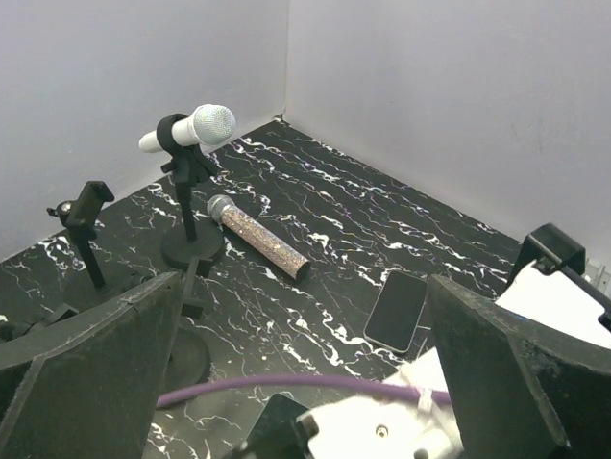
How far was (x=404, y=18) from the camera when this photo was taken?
757 mm

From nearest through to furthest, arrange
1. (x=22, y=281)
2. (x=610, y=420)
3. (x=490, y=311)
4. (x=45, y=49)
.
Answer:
(x=610, y=420) < (x=490, y=311) < (x=45, y=49) < (x=22, y=281)

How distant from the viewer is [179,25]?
746mm

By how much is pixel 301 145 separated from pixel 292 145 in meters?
0.021

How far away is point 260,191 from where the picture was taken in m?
0.860

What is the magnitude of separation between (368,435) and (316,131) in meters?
0.903

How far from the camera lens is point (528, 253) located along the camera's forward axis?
266mm

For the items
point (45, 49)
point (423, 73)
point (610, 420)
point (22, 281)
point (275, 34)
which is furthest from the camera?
point (275, 34)

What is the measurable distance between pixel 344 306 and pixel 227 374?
210mm

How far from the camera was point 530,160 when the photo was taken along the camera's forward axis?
28.99 inches

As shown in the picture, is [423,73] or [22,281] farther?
[423,73]

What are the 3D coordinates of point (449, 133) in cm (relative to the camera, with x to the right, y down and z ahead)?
(28.2, -18.7, 81.2)

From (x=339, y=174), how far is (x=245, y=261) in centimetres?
31.7

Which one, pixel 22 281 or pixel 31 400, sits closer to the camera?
pixel 31 400

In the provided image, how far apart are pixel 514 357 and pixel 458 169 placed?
80.8 centimetres

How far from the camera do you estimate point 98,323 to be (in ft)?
0.312

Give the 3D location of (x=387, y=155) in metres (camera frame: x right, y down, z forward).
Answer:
(0.185, -0.166, 0.936)

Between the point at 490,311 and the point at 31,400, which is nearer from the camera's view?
the point at 31,400

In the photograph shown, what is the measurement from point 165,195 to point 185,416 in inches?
17.65

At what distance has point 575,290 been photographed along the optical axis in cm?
24.0

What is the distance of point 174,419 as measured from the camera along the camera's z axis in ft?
1.724

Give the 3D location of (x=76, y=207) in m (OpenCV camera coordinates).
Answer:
(-0.284, -0.027, 0.518)

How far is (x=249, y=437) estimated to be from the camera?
0.513 m
